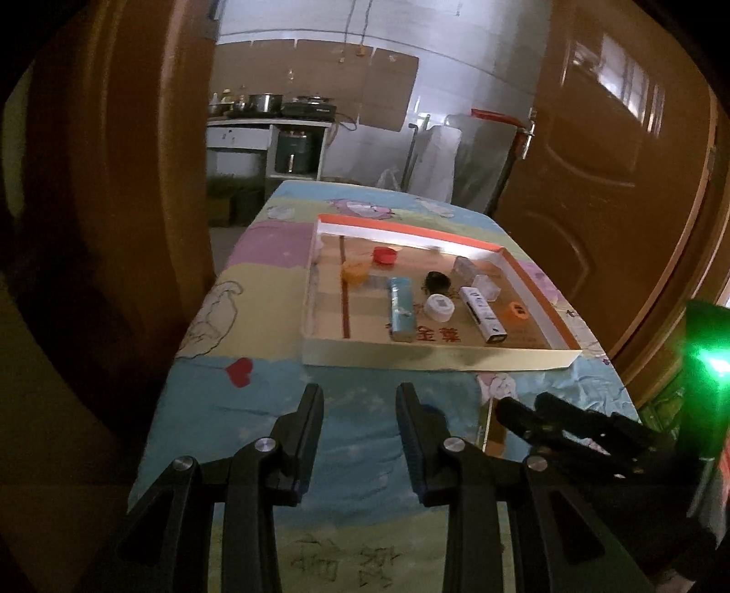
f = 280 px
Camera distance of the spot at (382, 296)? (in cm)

28.6 cm

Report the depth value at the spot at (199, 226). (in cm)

21.4 cm

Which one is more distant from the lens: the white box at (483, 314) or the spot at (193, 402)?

the white box at (483, 314)

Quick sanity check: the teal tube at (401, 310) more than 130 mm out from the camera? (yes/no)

yes

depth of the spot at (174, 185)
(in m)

0.157 m

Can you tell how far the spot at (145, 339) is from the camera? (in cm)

15.9 cm

